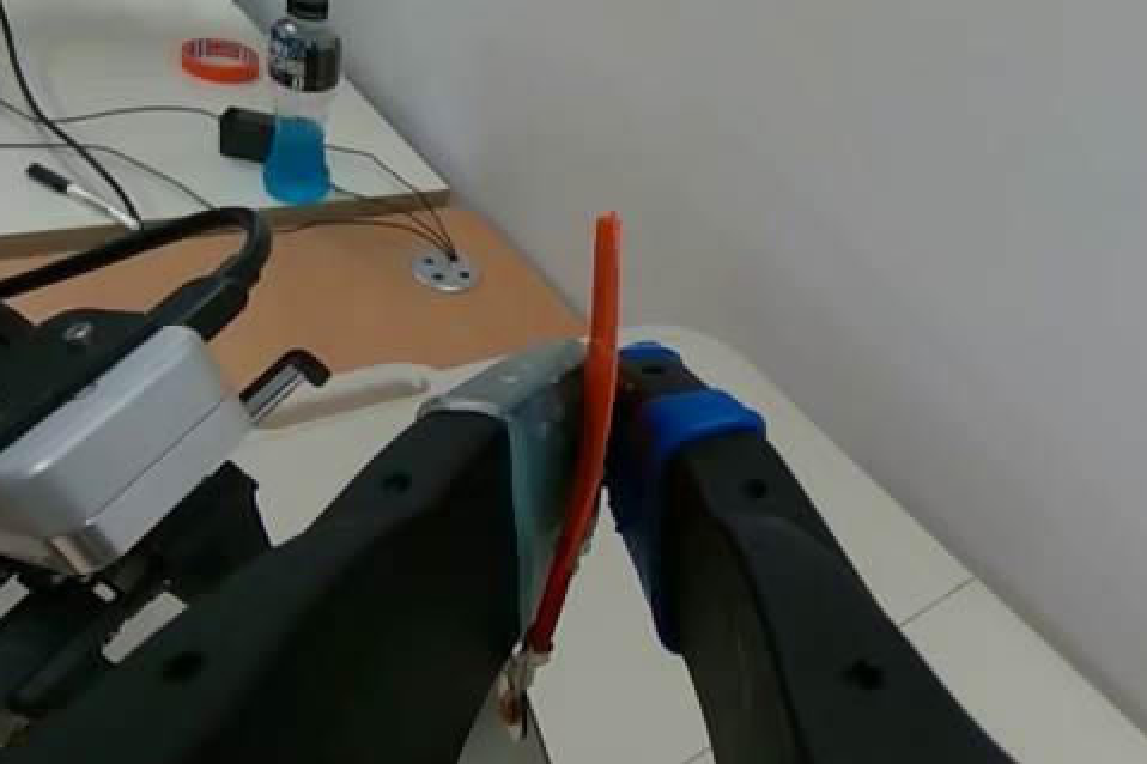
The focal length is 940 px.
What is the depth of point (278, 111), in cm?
97.2
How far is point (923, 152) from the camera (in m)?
0.69
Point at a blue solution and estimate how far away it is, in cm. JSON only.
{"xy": [293, 161], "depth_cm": 100.4}
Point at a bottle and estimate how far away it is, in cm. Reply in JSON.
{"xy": [305, 46], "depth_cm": 91.7}
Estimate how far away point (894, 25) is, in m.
0.68
